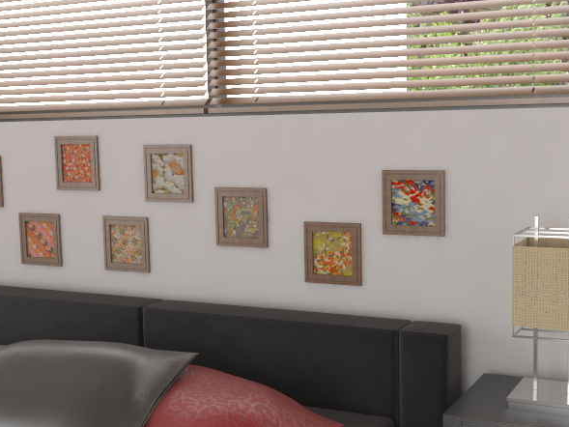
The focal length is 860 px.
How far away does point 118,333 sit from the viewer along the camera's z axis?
9.74 ft

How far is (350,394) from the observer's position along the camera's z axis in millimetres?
2568

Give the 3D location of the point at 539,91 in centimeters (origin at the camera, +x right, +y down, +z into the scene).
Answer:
(80, -39, 267)

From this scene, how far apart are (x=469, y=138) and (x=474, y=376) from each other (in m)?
0.72

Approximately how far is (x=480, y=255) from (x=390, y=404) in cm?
52

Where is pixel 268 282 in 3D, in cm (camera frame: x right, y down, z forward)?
(-5, 23, 289)

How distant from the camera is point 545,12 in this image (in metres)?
2.63

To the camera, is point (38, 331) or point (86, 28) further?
point (86, 28)

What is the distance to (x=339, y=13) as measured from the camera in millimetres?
2981

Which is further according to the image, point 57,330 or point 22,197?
point 22,197

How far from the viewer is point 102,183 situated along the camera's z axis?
3.18 m

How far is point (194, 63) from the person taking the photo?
10.8 feet

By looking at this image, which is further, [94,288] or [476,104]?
[94,288]

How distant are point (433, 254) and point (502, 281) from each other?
0.23 meters

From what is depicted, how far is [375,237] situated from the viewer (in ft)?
8.80

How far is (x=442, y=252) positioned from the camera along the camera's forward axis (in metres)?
2.58

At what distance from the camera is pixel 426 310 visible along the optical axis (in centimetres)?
263

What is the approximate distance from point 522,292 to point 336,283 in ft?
2.39

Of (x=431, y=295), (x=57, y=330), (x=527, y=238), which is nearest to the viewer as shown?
(x=527, y=238)

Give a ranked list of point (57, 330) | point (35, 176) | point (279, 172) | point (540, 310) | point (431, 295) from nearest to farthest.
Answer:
point (540, 310), point (431, 295), point (279, 172), point (57, 330), point (35, 176)

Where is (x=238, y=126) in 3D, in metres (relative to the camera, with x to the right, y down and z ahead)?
(-0.15, -0.29, 2.88)

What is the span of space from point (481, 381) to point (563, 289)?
443 mm

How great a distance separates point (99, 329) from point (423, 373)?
118 centimetres
